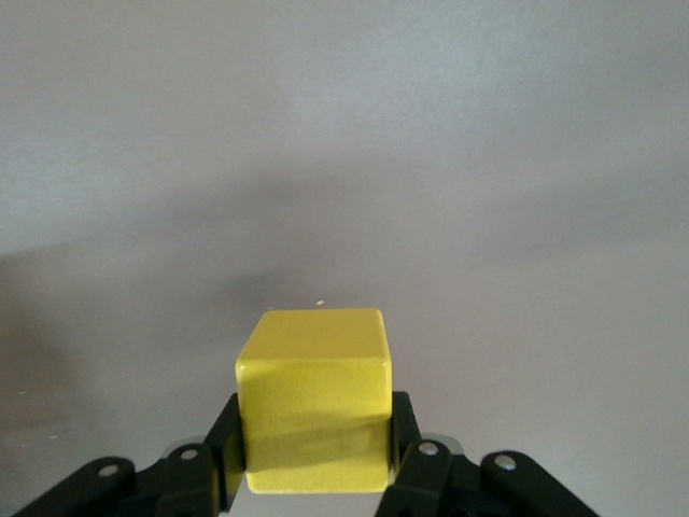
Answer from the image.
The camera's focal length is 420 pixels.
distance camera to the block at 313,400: 5.3in
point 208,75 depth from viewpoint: 12.5in
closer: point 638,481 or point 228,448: point 228,448
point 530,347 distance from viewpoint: 15.2in
